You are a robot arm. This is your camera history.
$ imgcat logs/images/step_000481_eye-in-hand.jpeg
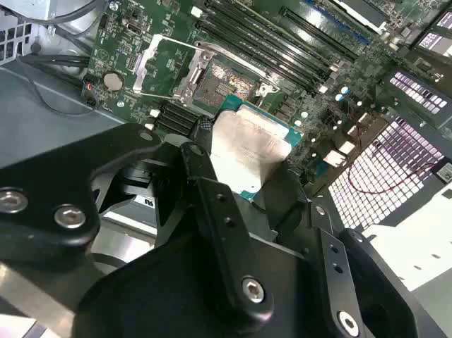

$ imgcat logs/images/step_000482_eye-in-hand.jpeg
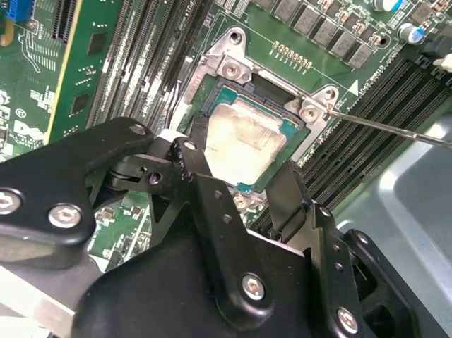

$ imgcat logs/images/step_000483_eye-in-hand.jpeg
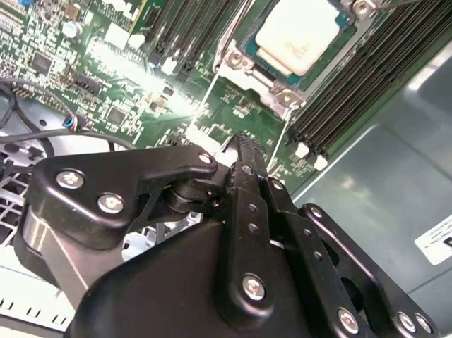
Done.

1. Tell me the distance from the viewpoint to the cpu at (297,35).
Around 17.7 centimetres.
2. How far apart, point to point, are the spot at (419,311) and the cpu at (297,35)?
Around 15.8 centimetres.
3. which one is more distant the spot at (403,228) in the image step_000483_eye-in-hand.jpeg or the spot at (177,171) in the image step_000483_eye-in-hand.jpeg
The spot at (403,228) in the image step_000483_eye-in-hand.jpeg.
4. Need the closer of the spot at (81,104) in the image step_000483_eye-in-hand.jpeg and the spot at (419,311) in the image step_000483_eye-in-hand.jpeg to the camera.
The spot at (419,311) in the image step_000483_eye-in-hand.jpeg.
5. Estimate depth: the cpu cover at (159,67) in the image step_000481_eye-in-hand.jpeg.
Around 30.0 centimetres.
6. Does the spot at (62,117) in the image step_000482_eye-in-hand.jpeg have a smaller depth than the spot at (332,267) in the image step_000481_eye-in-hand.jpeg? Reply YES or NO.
NO.
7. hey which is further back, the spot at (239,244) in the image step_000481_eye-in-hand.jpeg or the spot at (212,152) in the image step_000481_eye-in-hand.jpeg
The spot at (212,152) in the image step_000481_eye-in-hand.jpeg.
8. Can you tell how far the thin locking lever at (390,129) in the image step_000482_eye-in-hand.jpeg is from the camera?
Around 15.1 centimetres.
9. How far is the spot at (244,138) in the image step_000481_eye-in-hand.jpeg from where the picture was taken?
Around 14.5 centimetres.
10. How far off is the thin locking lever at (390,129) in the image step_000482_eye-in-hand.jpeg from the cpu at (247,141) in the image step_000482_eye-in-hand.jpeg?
Around 7.8 centimetres.
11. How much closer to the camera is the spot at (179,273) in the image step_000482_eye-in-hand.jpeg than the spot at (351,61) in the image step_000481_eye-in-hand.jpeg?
21.8 centimetres.
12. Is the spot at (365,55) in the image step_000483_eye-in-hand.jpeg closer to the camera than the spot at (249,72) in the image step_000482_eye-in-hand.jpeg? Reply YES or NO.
NO.
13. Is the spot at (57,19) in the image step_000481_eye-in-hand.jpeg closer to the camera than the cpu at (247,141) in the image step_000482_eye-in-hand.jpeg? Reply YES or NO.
NO.
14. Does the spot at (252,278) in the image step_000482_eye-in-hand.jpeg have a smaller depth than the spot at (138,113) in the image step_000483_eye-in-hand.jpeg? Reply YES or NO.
YES.
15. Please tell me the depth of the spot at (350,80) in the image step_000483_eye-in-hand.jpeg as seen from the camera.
Around 20.0 centimetres.
